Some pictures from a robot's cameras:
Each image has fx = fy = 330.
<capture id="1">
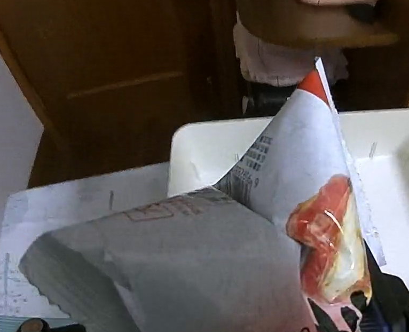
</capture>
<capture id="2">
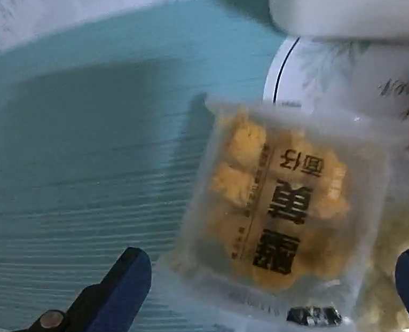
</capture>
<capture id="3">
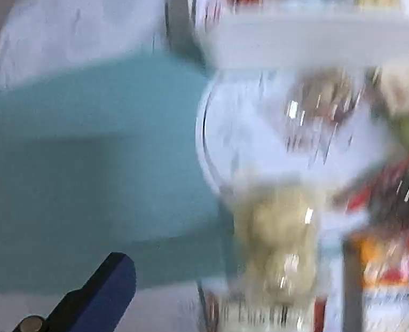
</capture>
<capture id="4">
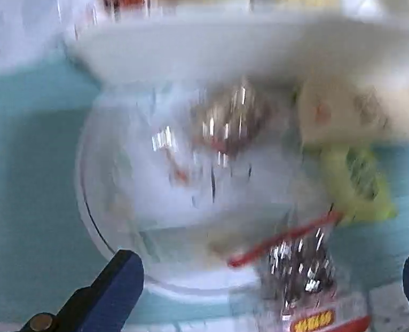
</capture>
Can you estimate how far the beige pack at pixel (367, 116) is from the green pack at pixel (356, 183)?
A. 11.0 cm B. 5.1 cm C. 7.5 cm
B
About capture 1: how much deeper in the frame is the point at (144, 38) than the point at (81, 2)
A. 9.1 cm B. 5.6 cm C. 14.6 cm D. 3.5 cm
C
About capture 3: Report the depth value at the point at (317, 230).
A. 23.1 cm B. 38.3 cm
A
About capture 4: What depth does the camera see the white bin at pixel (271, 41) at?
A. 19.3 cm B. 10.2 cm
A
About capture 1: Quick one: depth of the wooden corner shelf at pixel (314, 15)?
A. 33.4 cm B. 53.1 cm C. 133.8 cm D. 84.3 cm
B
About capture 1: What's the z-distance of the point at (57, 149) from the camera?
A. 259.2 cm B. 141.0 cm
B
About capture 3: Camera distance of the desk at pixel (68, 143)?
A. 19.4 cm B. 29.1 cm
B
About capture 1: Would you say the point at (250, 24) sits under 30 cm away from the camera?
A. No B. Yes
A
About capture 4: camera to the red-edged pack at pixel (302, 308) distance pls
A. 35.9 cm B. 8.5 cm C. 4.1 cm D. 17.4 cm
D
